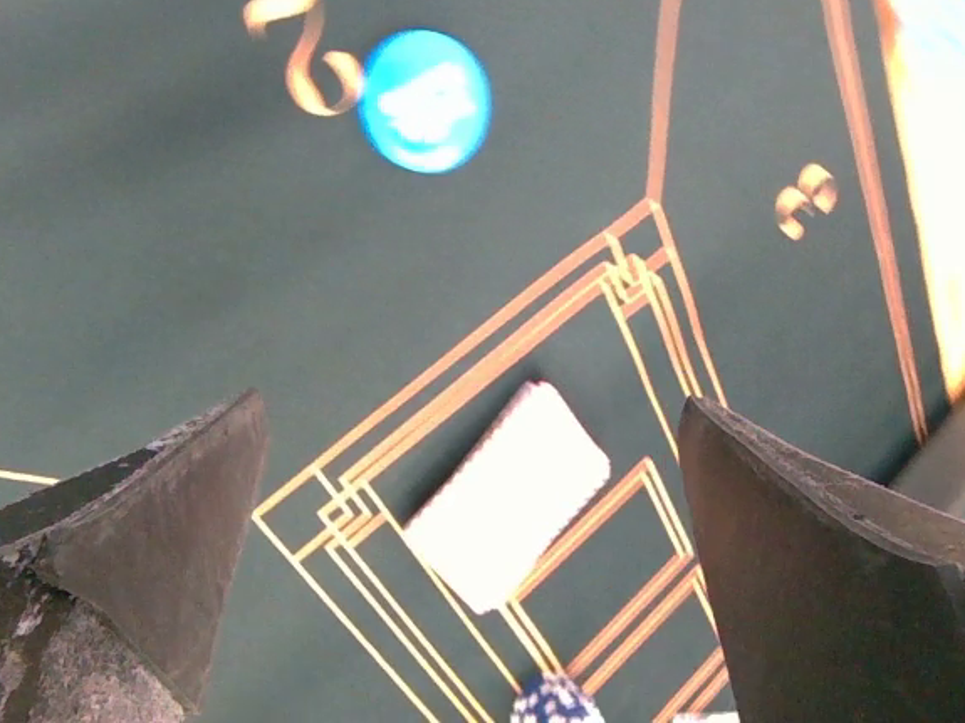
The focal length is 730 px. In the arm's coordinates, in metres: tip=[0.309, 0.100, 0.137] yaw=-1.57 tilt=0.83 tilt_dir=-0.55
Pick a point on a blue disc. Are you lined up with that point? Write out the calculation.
Blue disc: at (422, 109)
Where the gripper would land if lowered straight down: (286, 303)
Offset right in the image ≈ 0.051 m
Offset up in the image ≈ 0.070 m
Image right, in the arm's axes = (cos(yaw), sin(yaw)) = (cos(-1.57), sin(-1.57)) = (0.001, -1.000)
Image up, in the arm's axes = (-sin(yaw), cos(yaw)) = (1.000, 0.001)
Move = offset right · image right + offset up · image up = 0.051 · (0.001, -1.000) + 0.070 · (1.000, 0.001) = (0.070, -0.051) m
Goal = tip + move = (0.309, 0.100) + (0.070, -0.051) = (0.379, 0.049) m
Distance to move = √(0.070² + (-0.051)²) = 0.087 m
Lined up (within 0.02 m)? 0.087 ≥ 0.02, so no
